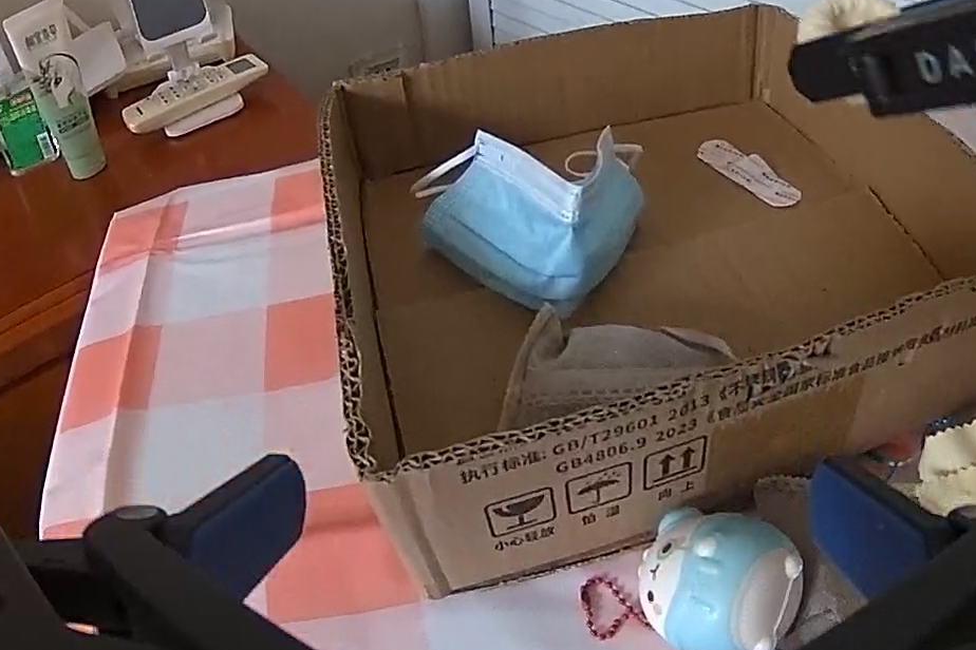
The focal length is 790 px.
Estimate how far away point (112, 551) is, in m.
0.08
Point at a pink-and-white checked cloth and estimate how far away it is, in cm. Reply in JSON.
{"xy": [205, 361], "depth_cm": 32.9}
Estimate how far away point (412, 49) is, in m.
1.03
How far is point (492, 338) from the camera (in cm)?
30.7
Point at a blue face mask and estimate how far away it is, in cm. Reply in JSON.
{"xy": [540, 237], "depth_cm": 29.8}
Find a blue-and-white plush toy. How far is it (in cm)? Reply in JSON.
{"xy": [721, 580], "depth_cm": 19.9}
